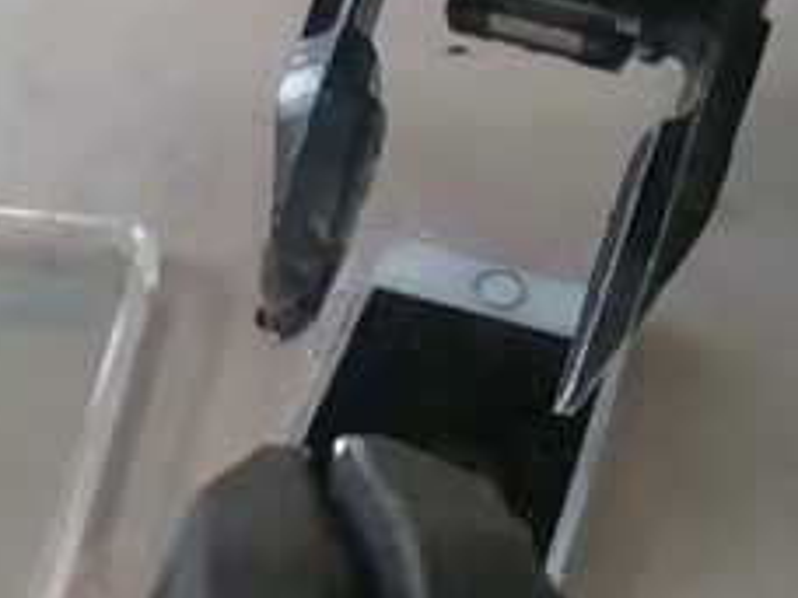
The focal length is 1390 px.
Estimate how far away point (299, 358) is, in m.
0.289
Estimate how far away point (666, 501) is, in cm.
26.0
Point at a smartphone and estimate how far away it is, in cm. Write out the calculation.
Location: (449, 361)
Edge pixels: (342, 339), (597, 446)
Span in the image = sqrt((597 - 342)^2 + (446 - 339)^2) = 277 px
True span: about 5.6 cm
Distance = focal length * true span / span in the image = 1390 * 5.6 / 277 = 28.1 cm
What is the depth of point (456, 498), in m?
0.083
